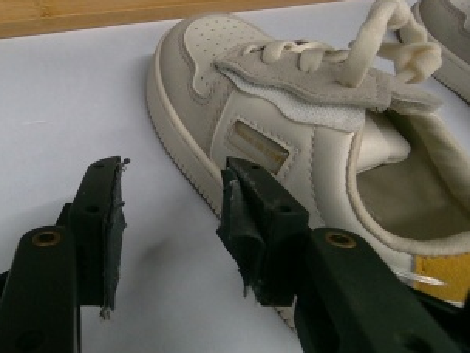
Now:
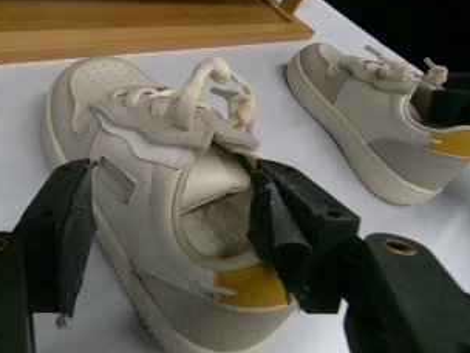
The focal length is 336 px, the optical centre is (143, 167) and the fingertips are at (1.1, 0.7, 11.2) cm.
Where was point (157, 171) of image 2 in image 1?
[319, 135]
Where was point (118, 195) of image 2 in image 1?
[261, 165]
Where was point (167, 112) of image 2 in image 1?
[322, 67]
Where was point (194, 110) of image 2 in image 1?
[370, 61]
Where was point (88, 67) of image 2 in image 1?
[200, 23]
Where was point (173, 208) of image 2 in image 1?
[348, 178]
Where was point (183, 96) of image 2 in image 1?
[359, 44]
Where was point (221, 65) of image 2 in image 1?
[401, 5]
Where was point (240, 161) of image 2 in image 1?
[396, 126]
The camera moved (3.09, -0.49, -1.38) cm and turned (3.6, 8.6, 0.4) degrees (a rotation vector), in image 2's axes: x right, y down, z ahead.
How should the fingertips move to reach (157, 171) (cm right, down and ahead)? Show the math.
In image 1: (319, 135)
Lens distortion: small
Without the rotation = (319, 135) rotated by (-3.6, -8.6, -0.4) degrees = (258, 157)
Disparity in x = 258 - 157 = 101 px
Pixels from centre = 258 - 143 = 115 px
Depth = (focal length × move right - pixels from centre × move ahead) / disparity = (336 × 3.09 - 115 × (-1.38)) / 101 = (1038.24 - (-158.7)) / 101 = 1196.94 / 101 = 11.9 cm
Right of the camera = (x - centre x) × depth / focal length = (157 - 143) × 11.9 / 336 = 0.5 cm
Down from the camera = (y - centre y) × depth / focal length = (171 - 167) × 11.9 / 336 = 0.1 cm
Offset = (right, down, depth) - fingertips = (0.5, 0.1, 11.9) - (1.1, 0.7, 11.2) = (-0.6, -0.6, 0.7) cm
Between the fingers? maybe
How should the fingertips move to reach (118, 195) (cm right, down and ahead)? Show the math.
In image 1: (261, 165)
Lens distortion: small
Without the rotation = (261, 165) rotated by (-3.6, -8.6, -0.4) degrees = (207, 185)
Disparity in x = 207 - 118 = 89 px
Pixels from centre = 207 - 143 = 64 px
Depth = (focal length × move right - pixels from centre × move ahead) / disparity = (336 × 3.09 - 64 × (-1.38)) / 89 = (1038.24 - (-88.32)) / 89 = 1126.56 / 89 = 12.7 cm
Right of the camera = (x - centre x) × depth / focal length = (118 - 143) × 12.7 / 336 = -0.9 cm
Down from the camera = (y - centre y) × depth / focal length = (195 - 167) × 12.7 / 336 = 1.1 cm
Offset = (right, down, depth) - fingertips = (-0.9, 1.1, 12.7) - (1.1, 0.7, 11.2) = (-2.0, 0.4, 1.5) cm
Between the fingers? maybe
